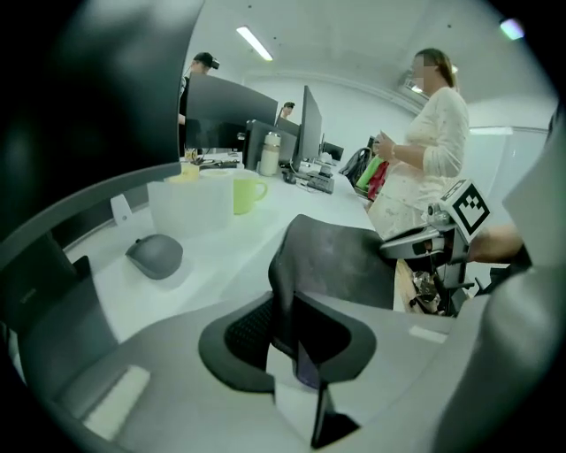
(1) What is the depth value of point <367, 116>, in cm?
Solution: 253.9 cm
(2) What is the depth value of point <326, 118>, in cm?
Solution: 286.5 cm
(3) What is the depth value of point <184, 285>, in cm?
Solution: 13.9 cm
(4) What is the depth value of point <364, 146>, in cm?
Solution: 292.5 cm
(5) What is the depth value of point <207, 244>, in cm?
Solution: 20.6 cm
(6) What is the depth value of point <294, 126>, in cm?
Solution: 144.7 cm
